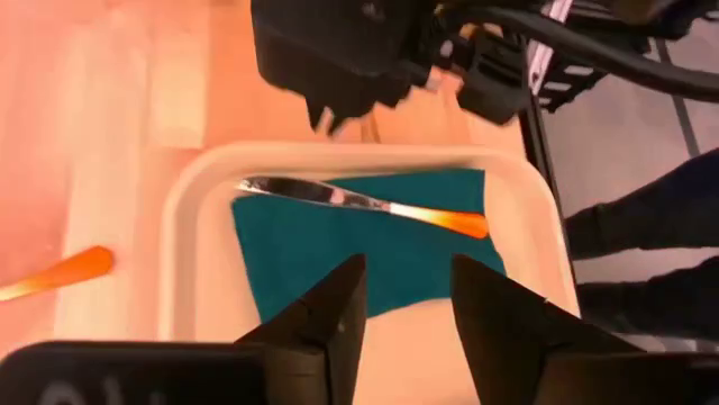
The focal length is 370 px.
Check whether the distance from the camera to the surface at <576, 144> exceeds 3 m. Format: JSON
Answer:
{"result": false}
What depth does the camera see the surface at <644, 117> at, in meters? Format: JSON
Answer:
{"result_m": 1.615}
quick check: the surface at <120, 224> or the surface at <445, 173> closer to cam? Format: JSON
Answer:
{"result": "surface at <120, 224>"}
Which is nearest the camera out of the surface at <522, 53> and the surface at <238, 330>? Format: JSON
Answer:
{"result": "surface at <522, 53>"}
